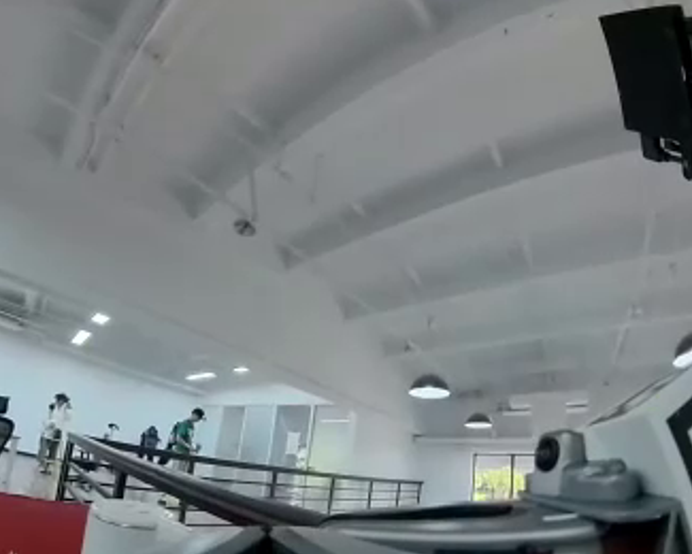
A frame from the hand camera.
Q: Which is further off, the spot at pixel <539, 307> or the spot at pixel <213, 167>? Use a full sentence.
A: Comparing how far the spot at pixel <539, 307> and the spot at pixel <213, 167> are from the camera, the farther is the spot at pixel <539, 307>.
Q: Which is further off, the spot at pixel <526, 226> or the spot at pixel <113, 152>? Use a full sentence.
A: Comparing how far the spot at pixel <526, 226> and the spot at pixel <113, 152> are from the camera, the farther is the spot at pixel <526, 226>.
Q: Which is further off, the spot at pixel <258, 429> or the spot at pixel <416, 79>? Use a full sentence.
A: Comparing how far the spot at pixel <258, 429> and the spot at pixel <416, 79> are from the camera, the farther is the spot at pixel <258, 429>.
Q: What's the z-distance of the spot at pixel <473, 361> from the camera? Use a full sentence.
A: Measured from the camera, the spot at pixel <473, 361> is 5.52m away.
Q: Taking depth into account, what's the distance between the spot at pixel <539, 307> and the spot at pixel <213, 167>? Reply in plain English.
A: Straight-line distance, the spot at pixel <539, 307> to the spot at pixel <213, 167>: 4.36m.
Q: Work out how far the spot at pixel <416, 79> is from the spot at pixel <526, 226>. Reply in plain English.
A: Straight-line distance, the spot at pixel <416, 79> to the spot at pixel <526, 226>: 2.00m.
